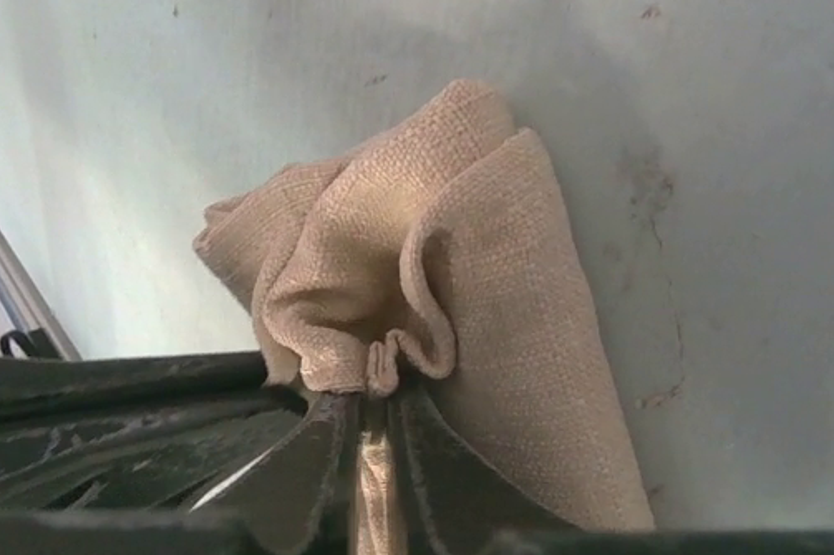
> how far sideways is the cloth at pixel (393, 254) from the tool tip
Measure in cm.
For the cloth: 0.4 cm right.
